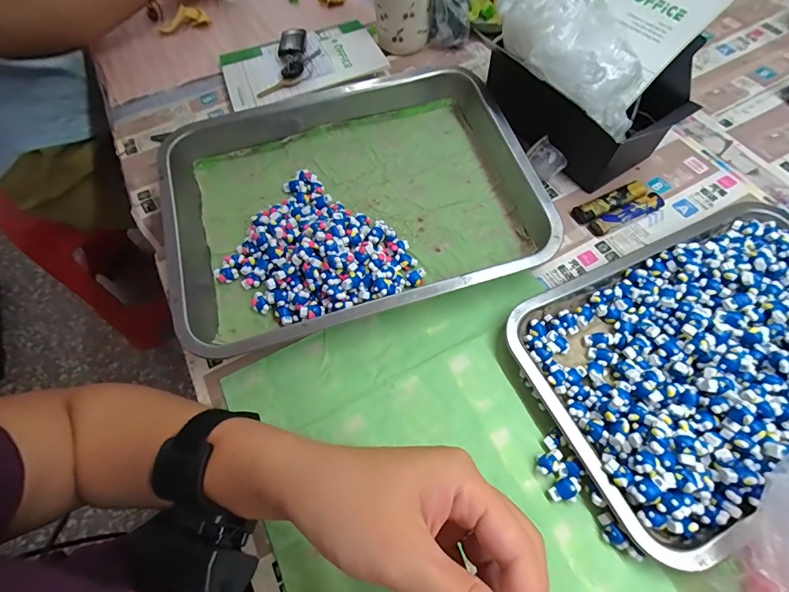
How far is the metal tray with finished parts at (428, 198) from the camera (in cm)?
39.4
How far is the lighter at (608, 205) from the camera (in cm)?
40.5
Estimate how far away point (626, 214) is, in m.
0.391
